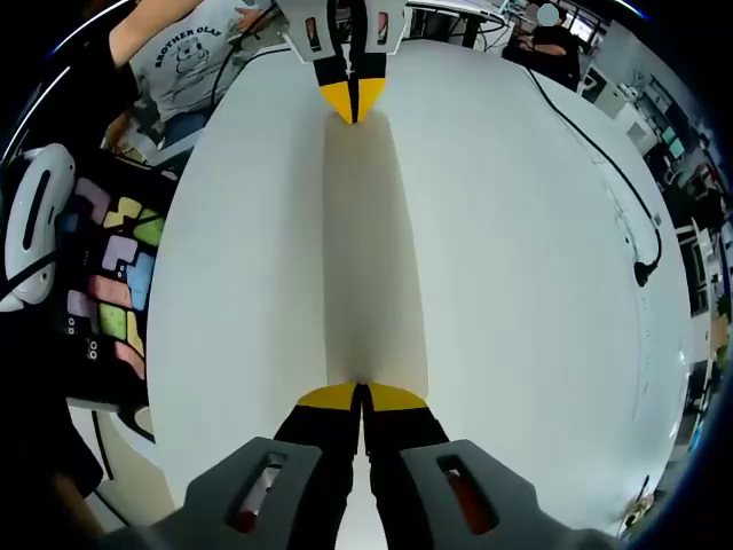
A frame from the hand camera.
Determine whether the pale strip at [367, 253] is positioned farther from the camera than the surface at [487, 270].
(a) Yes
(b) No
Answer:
(b)
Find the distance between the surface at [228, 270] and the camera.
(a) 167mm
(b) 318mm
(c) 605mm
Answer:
(a)
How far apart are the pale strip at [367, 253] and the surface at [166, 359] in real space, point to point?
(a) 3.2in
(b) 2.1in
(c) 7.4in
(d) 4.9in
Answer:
(c)
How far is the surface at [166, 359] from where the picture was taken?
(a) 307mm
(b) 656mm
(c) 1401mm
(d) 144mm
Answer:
(d)
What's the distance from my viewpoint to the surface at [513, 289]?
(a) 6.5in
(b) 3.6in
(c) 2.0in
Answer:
(a)
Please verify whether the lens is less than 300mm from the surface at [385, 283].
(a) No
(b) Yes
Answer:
(b)
